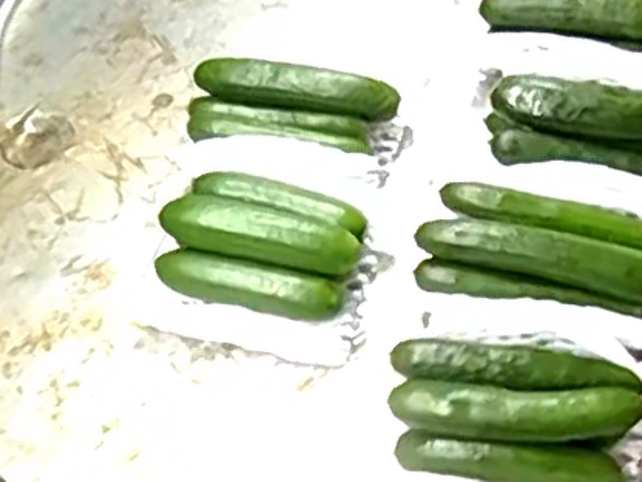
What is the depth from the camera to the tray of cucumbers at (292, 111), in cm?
67.5
